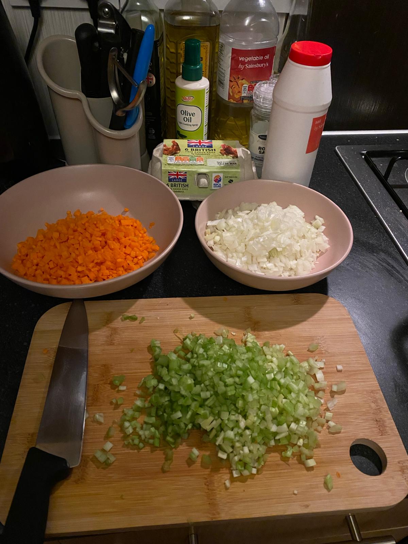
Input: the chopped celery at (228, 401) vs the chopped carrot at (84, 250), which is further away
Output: the chopped carrot
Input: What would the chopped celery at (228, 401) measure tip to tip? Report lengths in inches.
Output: 8.2 inches
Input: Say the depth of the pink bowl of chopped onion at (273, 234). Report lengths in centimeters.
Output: 61.4 centimeters
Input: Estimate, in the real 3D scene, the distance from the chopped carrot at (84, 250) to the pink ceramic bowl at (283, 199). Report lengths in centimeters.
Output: 26.2 centimeters
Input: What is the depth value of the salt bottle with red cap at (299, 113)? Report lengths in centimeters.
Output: 61.3 centimeters
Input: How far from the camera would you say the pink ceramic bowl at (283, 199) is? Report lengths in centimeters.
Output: 68.6 centimeters
